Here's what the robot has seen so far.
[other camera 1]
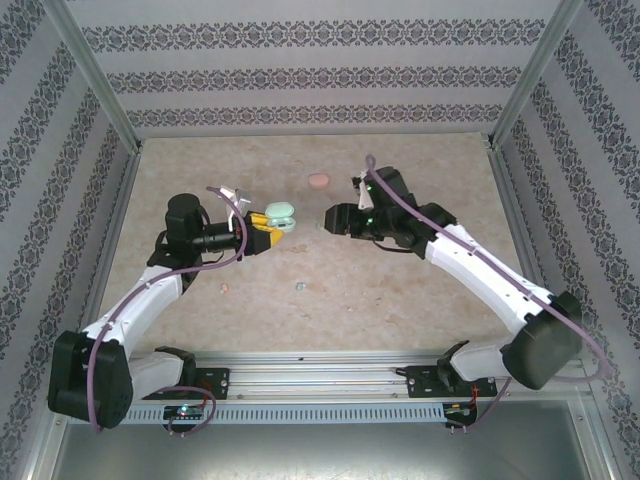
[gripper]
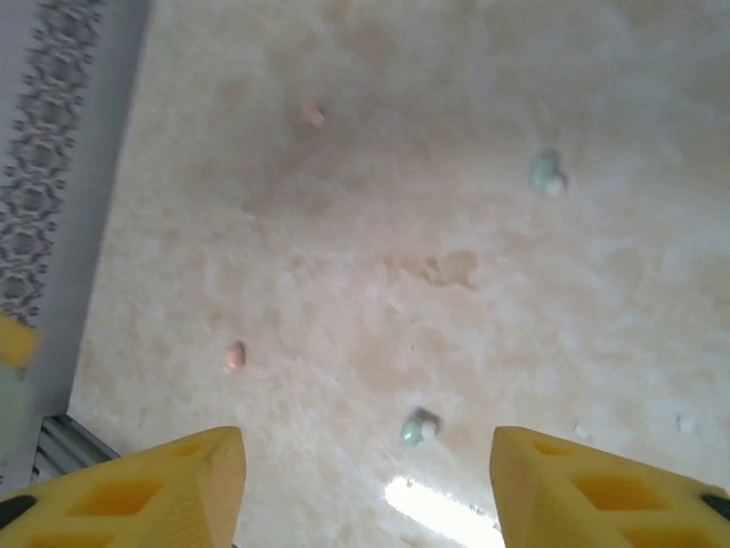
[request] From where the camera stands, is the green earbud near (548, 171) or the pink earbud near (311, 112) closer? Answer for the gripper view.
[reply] The green earbud
